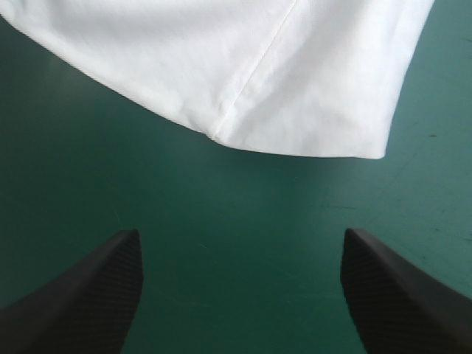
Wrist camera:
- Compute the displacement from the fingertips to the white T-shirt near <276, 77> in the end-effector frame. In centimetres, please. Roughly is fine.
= 2 right / 4 up / 11 forward
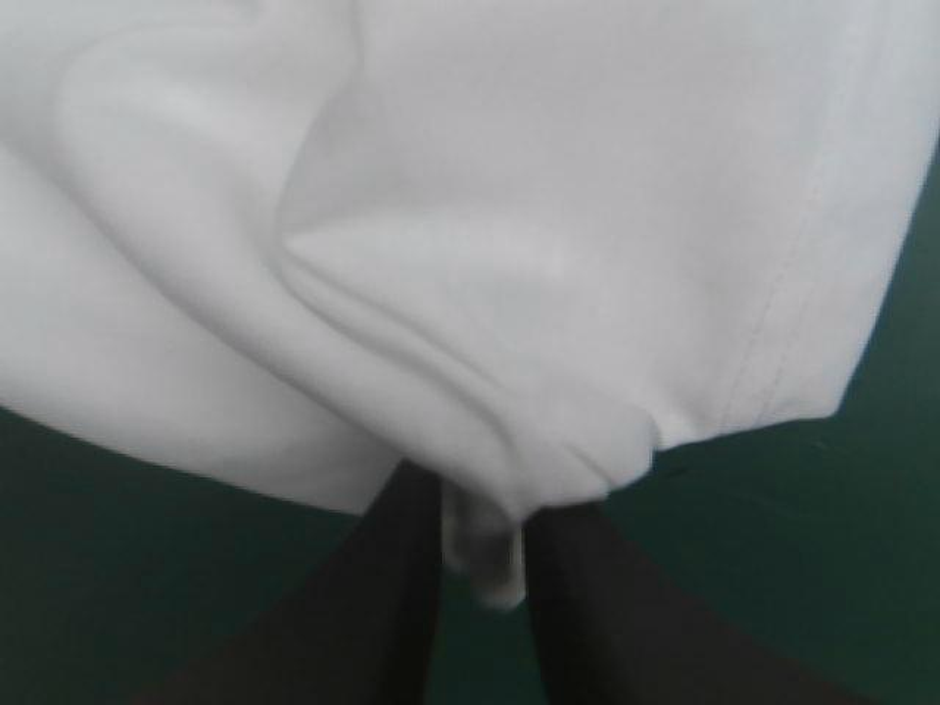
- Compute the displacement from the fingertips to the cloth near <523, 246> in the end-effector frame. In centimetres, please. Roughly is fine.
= 1 right / 4 up / 1 forward
